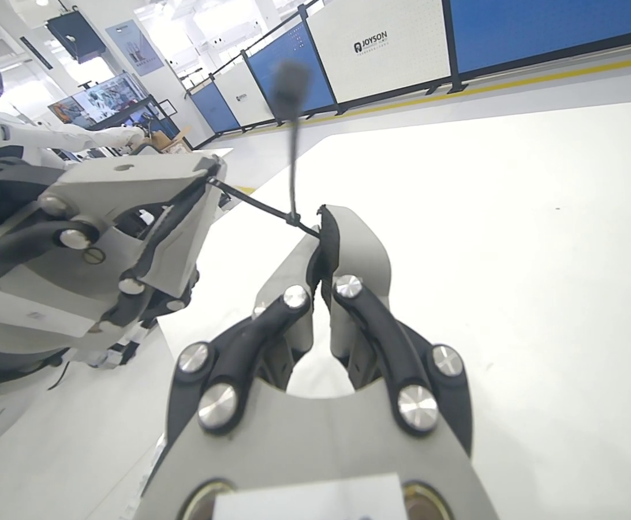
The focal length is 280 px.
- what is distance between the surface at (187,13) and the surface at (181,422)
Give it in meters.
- Roughly 6.40 m
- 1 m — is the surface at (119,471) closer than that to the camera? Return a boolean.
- False
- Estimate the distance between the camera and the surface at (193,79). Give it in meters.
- Roughly 4.63 m
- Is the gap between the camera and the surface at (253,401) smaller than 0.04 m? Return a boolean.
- False
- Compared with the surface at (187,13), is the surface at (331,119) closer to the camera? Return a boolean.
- True
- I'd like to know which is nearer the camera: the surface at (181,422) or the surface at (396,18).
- The surface at (181,422)
